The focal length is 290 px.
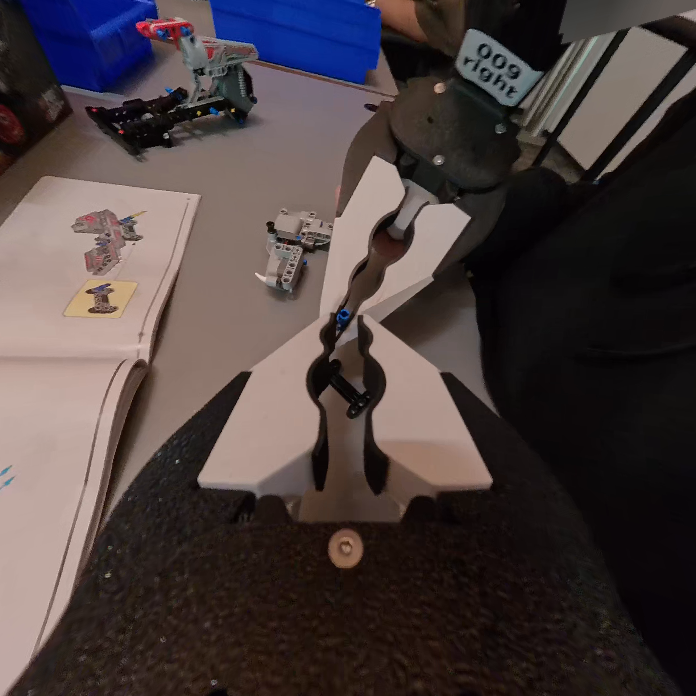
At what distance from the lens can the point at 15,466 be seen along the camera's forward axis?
0.14m

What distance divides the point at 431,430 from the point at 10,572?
188 millimetres

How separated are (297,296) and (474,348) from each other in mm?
158

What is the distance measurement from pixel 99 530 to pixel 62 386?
0.246ft

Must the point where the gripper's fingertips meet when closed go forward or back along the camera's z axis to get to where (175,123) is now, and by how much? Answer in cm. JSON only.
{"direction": "forward", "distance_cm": 20.2}

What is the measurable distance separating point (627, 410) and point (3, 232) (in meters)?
0.43

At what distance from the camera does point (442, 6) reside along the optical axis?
713 mm

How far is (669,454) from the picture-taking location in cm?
13.8

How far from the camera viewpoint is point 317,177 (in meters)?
0.35

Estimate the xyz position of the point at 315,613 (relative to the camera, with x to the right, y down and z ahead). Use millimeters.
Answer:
(-5, 39, 43)

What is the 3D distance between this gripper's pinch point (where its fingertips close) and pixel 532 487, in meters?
0.11

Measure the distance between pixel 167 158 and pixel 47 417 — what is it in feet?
0.97

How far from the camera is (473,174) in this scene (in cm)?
15.9

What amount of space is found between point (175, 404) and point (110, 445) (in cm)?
3.7

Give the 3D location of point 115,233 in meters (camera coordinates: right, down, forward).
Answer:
(-0.192, -0.095, 0.242)

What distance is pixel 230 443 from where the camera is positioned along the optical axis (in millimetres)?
73

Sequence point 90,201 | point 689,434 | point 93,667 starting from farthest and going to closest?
point 90,201, point 689,434, point 93,667

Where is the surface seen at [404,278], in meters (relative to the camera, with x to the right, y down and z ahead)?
(0.030, -0.037, 0.156)

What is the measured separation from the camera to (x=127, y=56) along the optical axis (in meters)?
0.38

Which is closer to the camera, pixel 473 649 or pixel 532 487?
pixel 473 649

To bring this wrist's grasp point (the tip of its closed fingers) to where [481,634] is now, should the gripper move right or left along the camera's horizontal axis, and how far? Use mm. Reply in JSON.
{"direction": "right", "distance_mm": 19}

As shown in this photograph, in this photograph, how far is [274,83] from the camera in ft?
1.59

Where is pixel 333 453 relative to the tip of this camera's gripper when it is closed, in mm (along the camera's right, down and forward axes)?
(-9, 80, 29)

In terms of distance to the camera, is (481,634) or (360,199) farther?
(360,199)

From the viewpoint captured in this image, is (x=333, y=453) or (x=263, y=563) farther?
(x=333, y=453)

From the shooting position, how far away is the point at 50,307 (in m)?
0.19

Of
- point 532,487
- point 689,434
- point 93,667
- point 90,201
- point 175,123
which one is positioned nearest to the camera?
point 93,667
